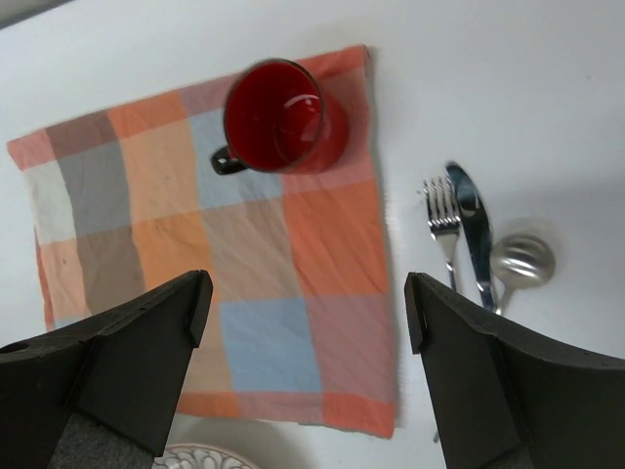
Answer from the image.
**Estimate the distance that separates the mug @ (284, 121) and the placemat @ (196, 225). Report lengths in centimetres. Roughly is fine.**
~15 centimetres

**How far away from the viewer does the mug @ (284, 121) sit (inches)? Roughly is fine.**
~15 inches

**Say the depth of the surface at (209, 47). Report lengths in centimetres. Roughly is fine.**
~41 centimetres

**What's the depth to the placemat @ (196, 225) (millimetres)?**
~428 millimetres

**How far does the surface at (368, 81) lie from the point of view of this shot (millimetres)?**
~358 millimetres

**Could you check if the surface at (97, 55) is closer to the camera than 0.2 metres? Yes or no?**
No

